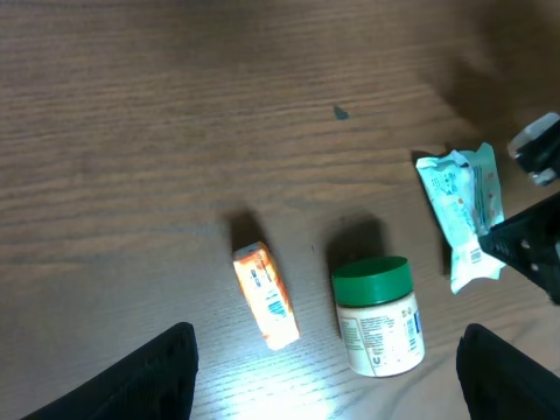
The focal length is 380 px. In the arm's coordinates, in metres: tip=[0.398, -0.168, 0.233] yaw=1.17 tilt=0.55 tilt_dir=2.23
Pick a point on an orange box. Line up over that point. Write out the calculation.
Orange box: at (258, 274)
Going straight down, the gripper lands at: (248, 260)
Error right in the picture ~ 0.007 m
Error up in the picture ~ -0.011 m
Picture right, in the arm's axes = (cos(yaw), sin(yaw)) = (cos(1.17), sin(1.17)) = (0.390, 0.921)
Picture up, in the arm's axes = (-sin(yaw), cos(yaw)) = (-0.921, 0.390)
Move = error right * picture right + error up * picture up = 0.007 * (0.390, 0.921) + (-0.011) * (-0.921, 0.390) = (0.013, 0.002) m
Goal = tip + move = (0.398, -0.168) + (0.013, 0.002) = (0.411, -0.166) m
Distance to move = sqrt(0.013**2 + 0.002**2) = 0.013 m
Already lined up (within 0.02 m)? 0.013 < 0.02, so yes
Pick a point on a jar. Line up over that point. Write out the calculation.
Jar: at (372, 281)
Going straight down, the gripper lands at: (248, 260)
Error right in the picture ~ 0.092 m
Error up in the picture ~ -0.017 m
Picture right, in the arm's axes = (cos(yaw), sin(yaw)) = (cos(1.17), sin(1.17)) = (0.390, 0.921)
Picture up, in the arm's axes = (-sin(yaw), cos(yaw)) = (-0.921, 0.390)
Move = error right * picture right + error up * picture up = 0.092 * (0.390, 0.921) + (-0.017) * (-0.921, 0.390) = (0.052, 0.078) m
Goal = tip + move = (0.398, -0.168) + (0.052, 0.078) = (0.450, -0.090) m
Distance to move = sqrt(0.052**2 + 0.078**2) = 0.094 m
Already lined up (within 0.02 m)? 0.094 >= 0.02, so no
